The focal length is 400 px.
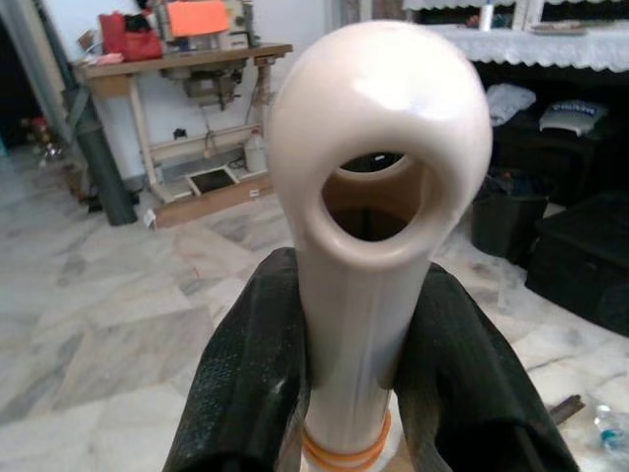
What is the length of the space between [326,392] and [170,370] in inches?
43.42

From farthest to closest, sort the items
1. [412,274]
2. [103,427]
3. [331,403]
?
[103,427] > [331,403] > [412,274]

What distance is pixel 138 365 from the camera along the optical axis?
108.2 centimetres

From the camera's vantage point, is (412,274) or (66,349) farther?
(66,349)

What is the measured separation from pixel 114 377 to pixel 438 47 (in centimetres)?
120.1

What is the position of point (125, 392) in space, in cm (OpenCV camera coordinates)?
(-47.8, 39.4, 101.4)

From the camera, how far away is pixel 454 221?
61 mm

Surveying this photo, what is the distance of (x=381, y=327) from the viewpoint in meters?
0.07

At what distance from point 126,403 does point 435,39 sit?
113.0cm

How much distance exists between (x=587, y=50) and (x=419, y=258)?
155.3cm

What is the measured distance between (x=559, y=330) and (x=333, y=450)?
124.1 cm

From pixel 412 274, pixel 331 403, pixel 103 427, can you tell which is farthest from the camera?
pixel 103 427

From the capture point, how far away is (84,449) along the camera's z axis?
2.938 ft

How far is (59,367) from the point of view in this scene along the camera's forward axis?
3.585 ft

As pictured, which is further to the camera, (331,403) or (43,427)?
(43,427)

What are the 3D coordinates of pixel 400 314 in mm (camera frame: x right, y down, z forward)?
(14, 13, 66)

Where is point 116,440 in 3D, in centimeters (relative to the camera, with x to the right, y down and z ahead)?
(-44.8, 46.2, 90.8)

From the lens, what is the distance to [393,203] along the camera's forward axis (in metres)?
0.07

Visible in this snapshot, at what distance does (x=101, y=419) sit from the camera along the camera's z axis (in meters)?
0.95

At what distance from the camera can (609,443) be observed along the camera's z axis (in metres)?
0.84

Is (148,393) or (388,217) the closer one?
(388,217)

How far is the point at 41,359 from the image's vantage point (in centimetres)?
112.1

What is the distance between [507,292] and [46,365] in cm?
136.3
